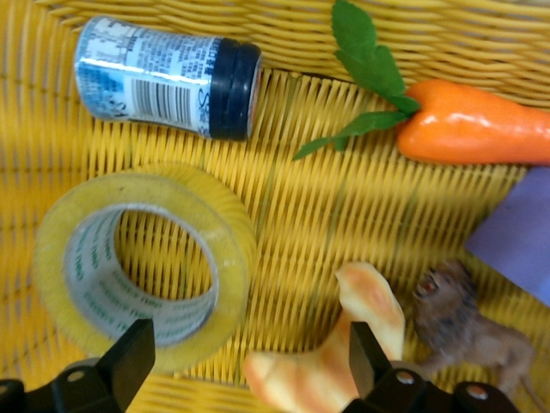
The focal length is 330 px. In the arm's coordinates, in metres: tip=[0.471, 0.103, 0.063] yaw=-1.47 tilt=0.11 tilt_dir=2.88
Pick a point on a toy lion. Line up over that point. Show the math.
Toy lion: at (468, 322)
Where the gripper would land: (263, 277)
Error right in the image ≈ 0.121 m
Error up in the image ≈ -0.014 m
Image right, in the arm's axes = (cos(yaw), sin(yaw)) = (cos(-1.47), sin(-1.47)) = (0.101, -0.995)
Image up, in the arm's axes = (-sin(yaw), cos(yaw)) = (0.995, 0.101)
Move = error right · image right + error up · image up = 0.121 · (0.101, -0.995) + (-0.014) · (0.995, 0.101) = (-0.002, -0.122) m
New position = tip + move = (0.471, 0.103) + (-0.002, -0.122) = (0.469, -0.019) m
Length of the move = √((-0.002)² + (-0.122)²) = 0.122 m
Lined up already (within 0.02 m)? 0.122 ≥ 0.02, so no
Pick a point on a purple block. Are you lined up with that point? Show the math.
Purple block: at (519, 237)
Where the gripper would land: (263, 277)
Error right in the image ≈ 0.138 m
Error up in the image ≈ 0.040 m
Image right, in the arm's axes = (cos(yaw), sin(yaw)) = (cos(-1.47), sin(-1.47)) = (0.101, -0.995)
Image up, in the arm's axes = (-sin(yaw), cos(yaw)) = (0.995, 0.101)
Move = error right · image right + error up · image up = 0.138 · (0.101, -0.995) + 0.040 · (0.995, 0.101) = (0.054, -0.133) m
New position = tip + move = (0.471, 0.103) + (0.054, -0.133) = (0.525, -0.030) m
Length of the move = √(0.054² + (-0.133)²) = 0.144 m
Lined up (within 0.02 m)? 0.144 ≥ 0.02, so no
